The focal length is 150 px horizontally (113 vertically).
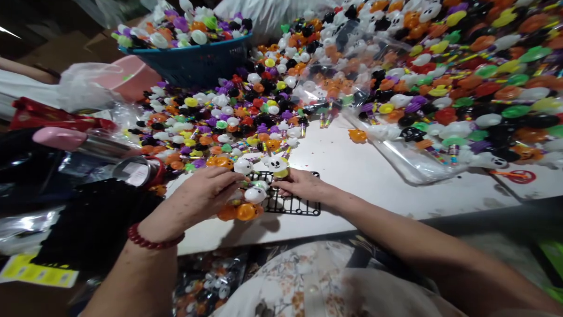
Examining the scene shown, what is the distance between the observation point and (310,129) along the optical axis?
43.4cm

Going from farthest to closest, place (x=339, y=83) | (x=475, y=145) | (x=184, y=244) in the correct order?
(x=339, y=83), (x=184, y=244), (x=475, y=145)

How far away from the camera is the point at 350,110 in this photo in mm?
375

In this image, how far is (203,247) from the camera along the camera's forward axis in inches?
13.57

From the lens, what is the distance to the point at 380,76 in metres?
0.399

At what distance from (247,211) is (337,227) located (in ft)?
0.646

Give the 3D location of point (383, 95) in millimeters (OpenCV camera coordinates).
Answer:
(259, -212, 368)

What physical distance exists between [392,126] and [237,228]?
509 millimetres

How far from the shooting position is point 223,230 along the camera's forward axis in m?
0.351

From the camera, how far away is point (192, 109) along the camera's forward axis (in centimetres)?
44.2

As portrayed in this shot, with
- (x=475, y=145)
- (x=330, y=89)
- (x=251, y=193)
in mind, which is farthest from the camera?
(x=330, y=89)

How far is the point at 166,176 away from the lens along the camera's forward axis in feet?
1.477

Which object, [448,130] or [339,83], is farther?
[339,83]

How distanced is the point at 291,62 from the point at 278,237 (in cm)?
67.2

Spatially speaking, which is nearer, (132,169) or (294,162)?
(294,162)

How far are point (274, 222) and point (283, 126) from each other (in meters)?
0.321

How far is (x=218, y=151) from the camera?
1.360 ft

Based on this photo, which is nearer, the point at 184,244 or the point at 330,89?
the point at 184,244

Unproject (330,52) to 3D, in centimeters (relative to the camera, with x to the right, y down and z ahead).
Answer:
(16.2, -47.0, 48.6)

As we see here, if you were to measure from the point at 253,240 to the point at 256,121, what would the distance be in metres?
0.397

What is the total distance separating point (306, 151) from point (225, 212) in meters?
0.266

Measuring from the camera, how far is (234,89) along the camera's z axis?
1.314 ft

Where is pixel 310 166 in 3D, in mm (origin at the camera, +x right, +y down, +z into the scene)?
(75, 26, 380)
